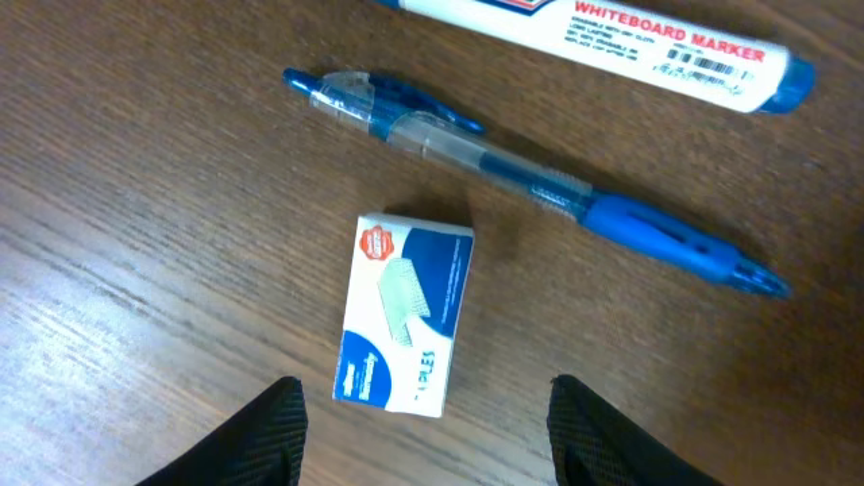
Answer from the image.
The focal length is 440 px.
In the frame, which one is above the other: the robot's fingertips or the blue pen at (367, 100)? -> the blue pen at (367, 100)
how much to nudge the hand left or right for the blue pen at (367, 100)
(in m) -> 0.017m to the left
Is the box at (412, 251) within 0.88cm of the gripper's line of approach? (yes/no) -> no
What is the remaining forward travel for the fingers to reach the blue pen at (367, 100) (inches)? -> 2.0in
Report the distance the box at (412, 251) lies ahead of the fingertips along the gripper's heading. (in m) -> 0.031m
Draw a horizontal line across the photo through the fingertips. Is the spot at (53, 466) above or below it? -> below
